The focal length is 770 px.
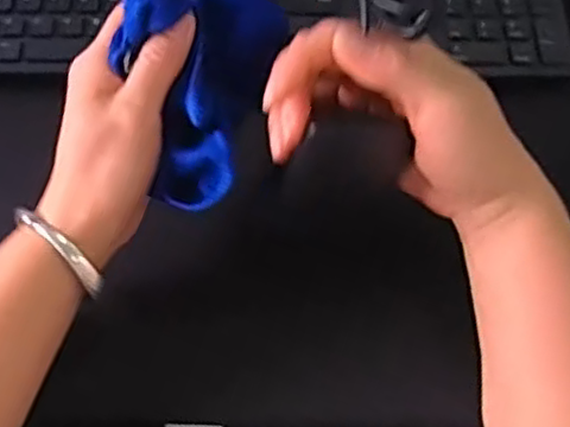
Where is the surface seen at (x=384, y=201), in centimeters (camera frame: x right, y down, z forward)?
(5.8, -0.8, 47.0)

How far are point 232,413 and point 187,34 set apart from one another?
0.231 metres

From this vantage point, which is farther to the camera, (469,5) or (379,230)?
(469,5)

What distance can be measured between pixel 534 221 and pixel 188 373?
0.726ft

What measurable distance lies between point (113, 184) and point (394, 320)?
19.7 centimetres

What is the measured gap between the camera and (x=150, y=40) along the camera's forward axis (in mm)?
366

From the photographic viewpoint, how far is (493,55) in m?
0.505

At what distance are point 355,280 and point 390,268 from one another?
0.86 inches

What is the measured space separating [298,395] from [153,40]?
233 millimetres

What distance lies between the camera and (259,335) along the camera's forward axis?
478 mm

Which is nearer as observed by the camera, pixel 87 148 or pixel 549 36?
pixel 87 148

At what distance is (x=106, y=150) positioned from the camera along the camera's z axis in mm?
354

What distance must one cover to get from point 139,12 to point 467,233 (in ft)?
0.630

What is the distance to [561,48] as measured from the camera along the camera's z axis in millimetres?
512

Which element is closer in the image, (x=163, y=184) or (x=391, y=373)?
(x=163, y=184)

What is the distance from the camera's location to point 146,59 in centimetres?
36.4

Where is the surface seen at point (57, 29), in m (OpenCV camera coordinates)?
(-0.149, -0.121, 0.488)

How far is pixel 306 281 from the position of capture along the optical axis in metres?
0.480

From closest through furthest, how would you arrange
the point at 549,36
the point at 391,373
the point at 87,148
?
the point at 87,148 < the point at 391,373 < the point at 549,36

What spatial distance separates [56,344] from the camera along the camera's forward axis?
38.3 centimetres

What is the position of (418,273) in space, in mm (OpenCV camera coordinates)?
(77, 34, 466)

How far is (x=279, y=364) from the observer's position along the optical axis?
0.477 metres

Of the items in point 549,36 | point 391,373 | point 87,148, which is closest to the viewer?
point 87,148
